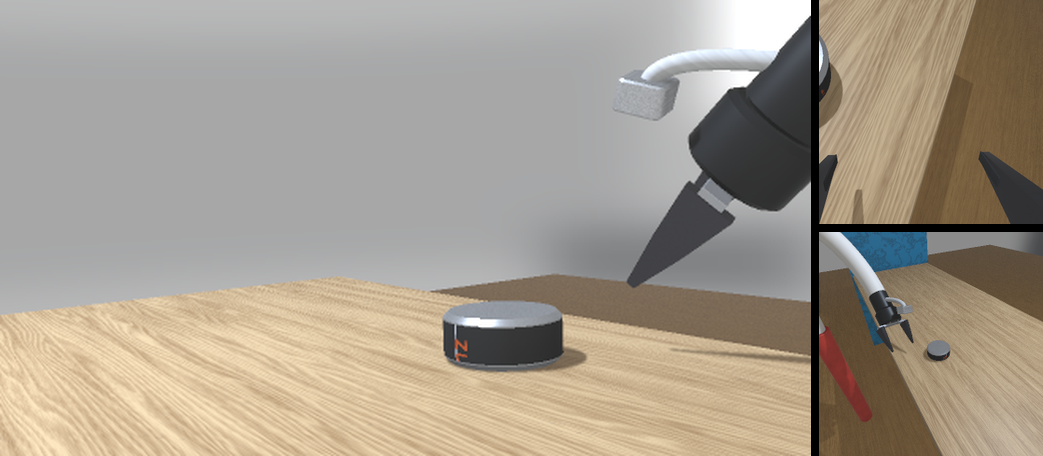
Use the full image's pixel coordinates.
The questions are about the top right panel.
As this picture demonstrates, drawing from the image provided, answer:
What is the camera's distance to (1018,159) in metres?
1.23

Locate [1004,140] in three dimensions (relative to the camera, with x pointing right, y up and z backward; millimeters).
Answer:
(436, -173, -1227)

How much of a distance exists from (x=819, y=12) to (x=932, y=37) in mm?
133

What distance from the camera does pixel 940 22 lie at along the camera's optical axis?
24.6cm

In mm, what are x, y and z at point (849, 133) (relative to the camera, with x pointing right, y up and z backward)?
(-74, -20, -155)

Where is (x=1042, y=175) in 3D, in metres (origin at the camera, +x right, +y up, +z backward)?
(0.655, -0.386, -1.261)

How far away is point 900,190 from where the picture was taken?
16.1 centimetres

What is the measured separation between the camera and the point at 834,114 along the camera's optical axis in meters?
0.15

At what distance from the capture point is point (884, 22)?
0.688 ft

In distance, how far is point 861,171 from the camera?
15.1cm

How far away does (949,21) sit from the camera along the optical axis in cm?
25.4

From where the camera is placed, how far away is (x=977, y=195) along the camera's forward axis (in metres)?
1.03

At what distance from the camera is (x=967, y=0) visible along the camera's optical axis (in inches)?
11.22

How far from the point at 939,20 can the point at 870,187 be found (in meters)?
0.22
